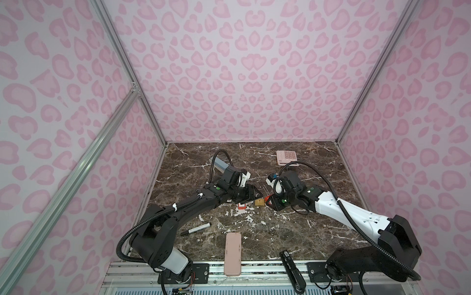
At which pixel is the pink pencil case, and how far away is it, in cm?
(233, 239), 81.8 cm
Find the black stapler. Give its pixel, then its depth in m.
(296, 277), 0.696 m
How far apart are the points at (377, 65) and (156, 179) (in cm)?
128.1
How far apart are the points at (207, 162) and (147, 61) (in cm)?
59.6
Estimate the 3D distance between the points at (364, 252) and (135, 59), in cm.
117.8
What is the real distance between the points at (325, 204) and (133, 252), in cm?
82.0
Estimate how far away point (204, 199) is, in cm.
57.5
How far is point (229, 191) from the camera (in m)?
0.71
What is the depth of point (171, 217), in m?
0.47
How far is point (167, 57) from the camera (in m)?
0.86
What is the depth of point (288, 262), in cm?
74.4
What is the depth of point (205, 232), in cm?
85.6
